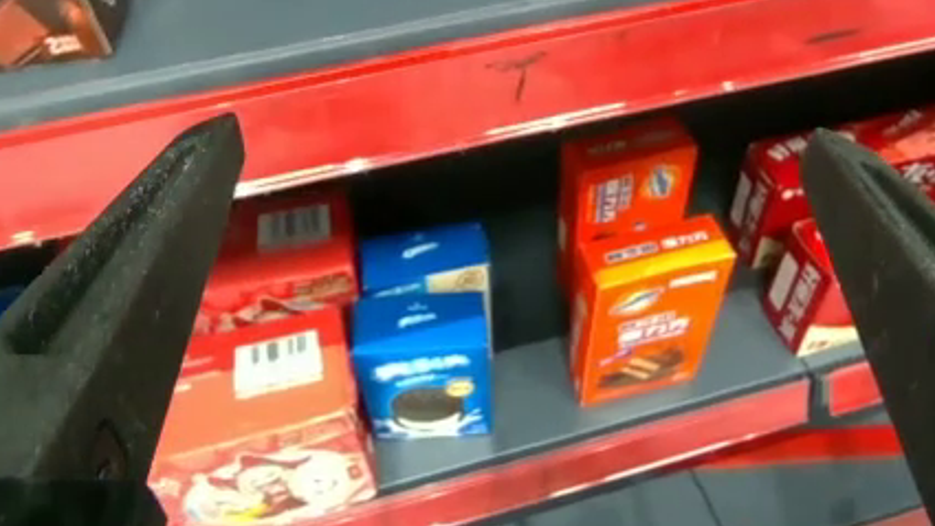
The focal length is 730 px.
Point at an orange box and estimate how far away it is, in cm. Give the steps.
Location: (628, 168)
Edge pixels: (559, 219), (691, 139)
Apparent span = sqrt((691 - 559)^2 + (219 - 139)^2) = 154 px
True span: about 12.0 cm
Depth = focal length * true span / apparent span = 730 * 12.0 / 154 = 56.9 cm
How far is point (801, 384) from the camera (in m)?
0.603
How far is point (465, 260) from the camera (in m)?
0.537
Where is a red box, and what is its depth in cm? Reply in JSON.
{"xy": [260, 463], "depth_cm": 45.7}
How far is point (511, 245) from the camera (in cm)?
69.0
